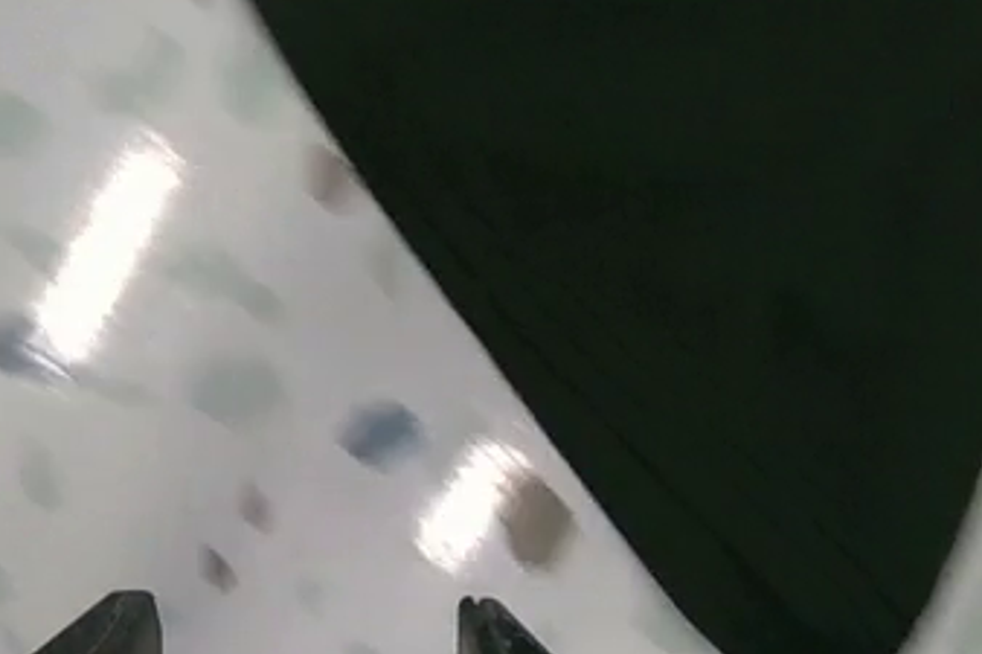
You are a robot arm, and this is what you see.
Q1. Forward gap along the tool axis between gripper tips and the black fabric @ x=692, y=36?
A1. approximately 11.3 cm

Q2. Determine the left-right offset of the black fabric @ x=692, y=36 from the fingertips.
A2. 6.9 cm right

